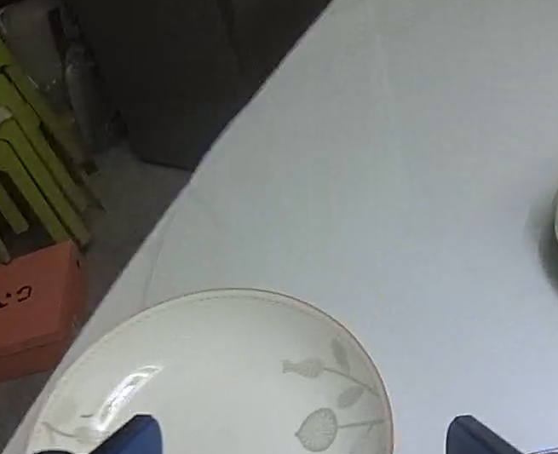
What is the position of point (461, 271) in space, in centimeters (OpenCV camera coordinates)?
(10.7, 2.5, 36.0)

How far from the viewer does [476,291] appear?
34.6 cm

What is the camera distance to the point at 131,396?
1.068ft

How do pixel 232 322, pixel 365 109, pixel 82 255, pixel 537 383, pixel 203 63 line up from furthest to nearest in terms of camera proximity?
pixel 82 255 > pixel 203 63 > pixel 365 109 > pixel 232 322 > pixel 537 383

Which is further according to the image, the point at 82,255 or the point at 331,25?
the point at 82,255

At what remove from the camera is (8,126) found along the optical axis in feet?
4.613

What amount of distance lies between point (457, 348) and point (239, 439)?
125 mm

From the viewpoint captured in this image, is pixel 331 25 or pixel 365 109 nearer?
pixel 365 109

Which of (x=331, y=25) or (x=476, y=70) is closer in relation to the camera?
(x=476, y=70)

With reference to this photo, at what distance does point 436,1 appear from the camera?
2.107ft

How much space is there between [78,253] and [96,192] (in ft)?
0.974

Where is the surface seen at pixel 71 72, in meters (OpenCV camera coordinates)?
(-0.628, -0.474, 1.811)

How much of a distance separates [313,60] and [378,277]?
0.291 m

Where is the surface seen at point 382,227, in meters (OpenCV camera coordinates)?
(0.067, 0.000, 0.403)

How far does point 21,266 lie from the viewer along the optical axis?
1.562 metres

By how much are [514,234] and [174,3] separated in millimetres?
1203

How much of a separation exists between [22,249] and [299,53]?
1248 mm

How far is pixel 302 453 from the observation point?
302 millimetres

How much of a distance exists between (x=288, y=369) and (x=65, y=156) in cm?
146.8

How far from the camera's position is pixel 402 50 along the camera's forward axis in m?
0.570

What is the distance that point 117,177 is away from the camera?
1.905 m

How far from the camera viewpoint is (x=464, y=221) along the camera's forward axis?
0.389 metres

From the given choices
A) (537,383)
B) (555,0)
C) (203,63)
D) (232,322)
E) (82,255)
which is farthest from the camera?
(82,255)
